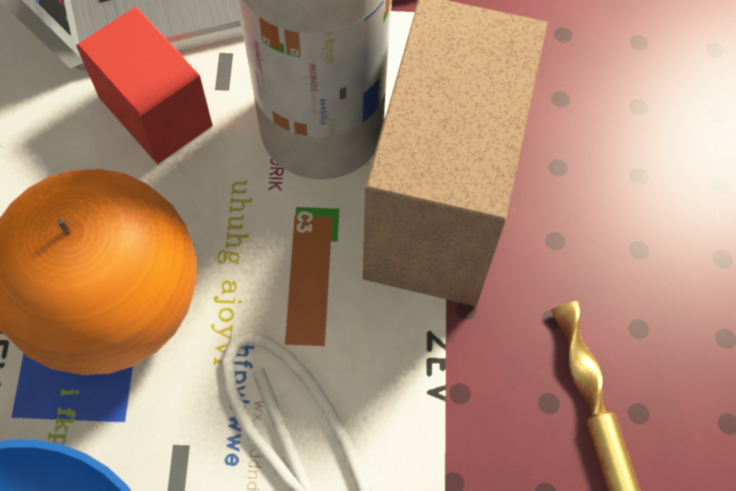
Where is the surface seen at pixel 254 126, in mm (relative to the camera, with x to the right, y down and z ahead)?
(-55, -57, 471)

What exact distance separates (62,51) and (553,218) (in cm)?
24.3

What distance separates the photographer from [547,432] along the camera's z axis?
0.414 meters

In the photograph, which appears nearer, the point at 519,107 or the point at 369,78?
the point at 519,107

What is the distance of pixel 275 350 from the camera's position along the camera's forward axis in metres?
0.421

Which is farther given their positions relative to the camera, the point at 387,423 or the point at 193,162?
the point at 193,162

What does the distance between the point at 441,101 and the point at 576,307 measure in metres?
0.116

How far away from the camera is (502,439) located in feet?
1.354

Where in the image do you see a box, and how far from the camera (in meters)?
(449, 149), 0.363 meters

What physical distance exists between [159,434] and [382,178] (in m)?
0.149

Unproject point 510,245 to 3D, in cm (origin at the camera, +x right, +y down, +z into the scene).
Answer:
(6.5, 0.0, 44.8)

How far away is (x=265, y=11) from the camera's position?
35.1cm

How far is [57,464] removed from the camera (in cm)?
38.7

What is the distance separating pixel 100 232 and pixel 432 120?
0.131 metres

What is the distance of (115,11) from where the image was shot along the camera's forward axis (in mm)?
482

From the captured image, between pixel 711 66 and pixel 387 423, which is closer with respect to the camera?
pixel 387 423

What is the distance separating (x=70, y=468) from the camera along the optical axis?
1.267ft

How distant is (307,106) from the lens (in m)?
0.401
